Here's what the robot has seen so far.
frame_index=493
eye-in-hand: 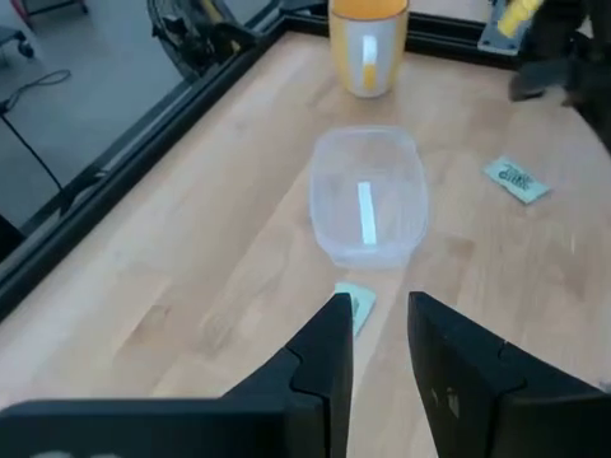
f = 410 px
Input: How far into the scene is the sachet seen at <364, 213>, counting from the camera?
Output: 38.5 cm.
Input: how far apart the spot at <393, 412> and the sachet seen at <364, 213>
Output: 17.7 cm.
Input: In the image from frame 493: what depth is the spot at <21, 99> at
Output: 213.9 cm.
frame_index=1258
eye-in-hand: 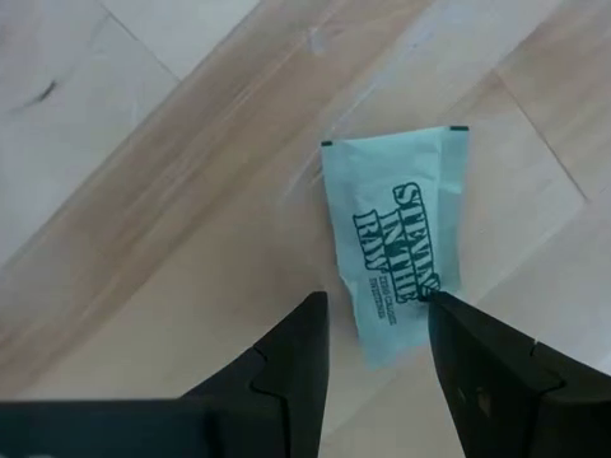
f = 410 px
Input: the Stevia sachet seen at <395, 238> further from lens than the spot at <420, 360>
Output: Nope.
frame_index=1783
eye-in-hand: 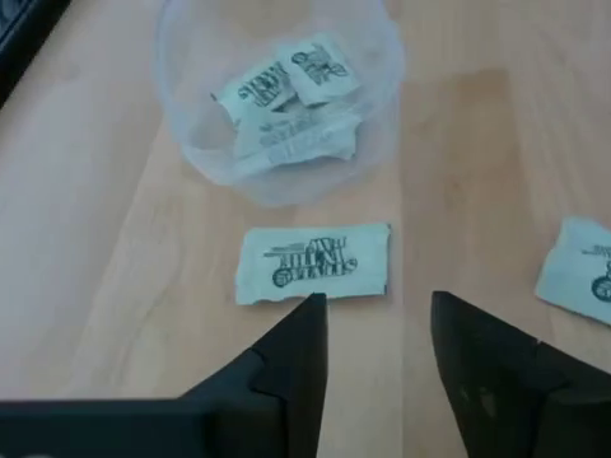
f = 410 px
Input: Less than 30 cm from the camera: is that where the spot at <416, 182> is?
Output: Yep.
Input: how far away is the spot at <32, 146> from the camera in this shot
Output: 27.9 cm.
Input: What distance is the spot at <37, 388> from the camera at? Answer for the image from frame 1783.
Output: 17.9 cm.
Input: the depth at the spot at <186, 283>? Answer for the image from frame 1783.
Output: 18.0 cm.
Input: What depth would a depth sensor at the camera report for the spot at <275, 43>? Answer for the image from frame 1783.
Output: 24.2 cm.
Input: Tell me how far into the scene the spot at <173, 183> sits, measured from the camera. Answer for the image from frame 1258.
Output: 10.0 cm.
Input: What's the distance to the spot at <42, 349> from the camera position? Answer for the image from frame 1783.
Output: 19.0 cm.
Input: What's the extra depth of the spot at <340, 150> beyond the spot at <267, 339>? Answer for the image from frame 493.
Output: 8.8 cm.
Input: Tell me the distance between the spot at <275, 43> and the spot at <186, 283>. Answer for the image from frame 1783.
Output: 14.9 cm.
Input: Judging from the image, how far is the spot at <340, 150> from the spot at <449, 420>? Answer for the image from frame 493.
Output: 35.8 cm.
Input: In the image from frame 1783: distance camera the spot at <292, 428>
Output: 6.4 cm.
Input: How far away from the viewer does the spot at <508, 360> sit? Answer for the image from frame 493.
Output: 6.5 cm.
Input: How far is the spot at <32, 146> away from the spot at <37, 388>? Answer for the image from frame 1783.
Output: 16.8 cm.
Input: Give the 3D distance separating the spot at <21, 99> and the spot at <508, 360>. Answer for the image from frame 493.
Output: 260.4 cm.
